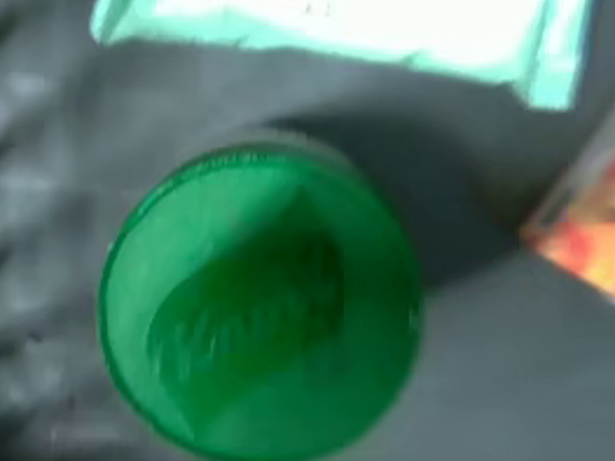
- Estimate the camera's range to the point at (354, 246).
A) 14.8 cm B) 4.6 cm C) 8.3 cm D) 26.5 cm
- A)
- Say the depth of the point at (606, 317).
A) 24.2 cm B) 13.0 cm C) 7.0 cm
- A)
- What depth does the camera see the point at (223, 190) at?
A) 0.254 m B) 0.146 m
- B)
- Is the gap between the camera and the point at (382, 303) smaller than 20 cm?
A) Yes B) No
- A)
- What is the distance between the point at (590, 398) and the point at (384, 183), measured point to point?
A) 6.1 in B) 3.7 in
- B)
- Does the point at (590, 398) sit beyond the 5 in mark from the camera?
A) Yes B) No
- A)
